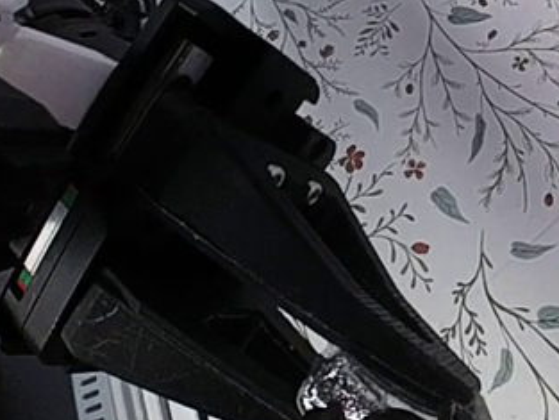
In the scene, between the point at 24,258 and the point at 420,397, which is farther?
the point at 24,258

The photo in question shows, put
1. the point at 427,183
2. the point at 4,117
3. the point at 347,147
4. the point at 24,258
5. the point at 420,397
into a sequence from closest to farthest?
1. the point at 4,117
2. the point at 420,397
3. the point at 24,258
4. the point at 427,183
5. the point at 347,147

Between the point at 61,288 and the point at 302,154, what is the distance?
73 millimetres

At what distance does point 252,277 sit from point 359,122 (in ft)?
1.045

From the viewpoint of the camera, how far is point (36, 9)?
0.532ft

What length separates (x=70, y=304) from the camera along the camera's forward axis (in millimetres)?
131

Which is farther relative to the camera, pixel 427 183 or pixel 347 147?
pixel 347 147

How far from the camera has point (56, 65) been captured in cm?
11.7

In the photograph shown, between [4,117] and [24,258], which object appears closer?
[4,117]

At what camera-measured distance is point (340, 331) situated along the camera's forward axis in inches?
4.57

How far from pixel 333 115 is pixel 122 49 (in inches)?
11.35

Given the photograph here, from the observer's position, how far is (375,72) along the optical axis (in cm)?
43.0

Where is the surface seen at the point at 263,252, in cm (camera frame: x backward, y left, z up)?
(-11.8, 0.3, -0.8)

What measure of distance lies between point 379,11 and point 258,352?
0.370m

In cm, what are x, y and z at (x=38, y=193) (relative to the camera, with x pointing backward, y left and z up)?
(-9.5, 4.0, 0.2)

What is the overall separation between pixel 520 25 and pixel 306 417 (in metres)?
0.376

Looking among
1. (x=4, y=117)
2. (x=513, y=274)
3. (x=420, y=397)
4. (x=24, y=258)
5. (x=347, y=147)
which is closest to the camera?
(x=4, y=117)

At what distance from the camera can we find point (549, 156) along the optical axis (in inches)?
13.81

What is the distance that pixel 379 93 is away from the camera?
0.423 m

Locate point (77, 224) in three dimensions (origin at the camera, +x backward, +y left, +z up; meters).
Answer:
(-0.132, 0.045, -0.004)

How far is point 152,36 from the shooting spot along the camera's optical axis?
0.132 metres

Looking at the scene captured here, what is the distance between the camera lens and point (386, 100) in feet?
1.371

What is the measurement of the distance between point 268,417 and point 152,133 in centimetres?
6.4
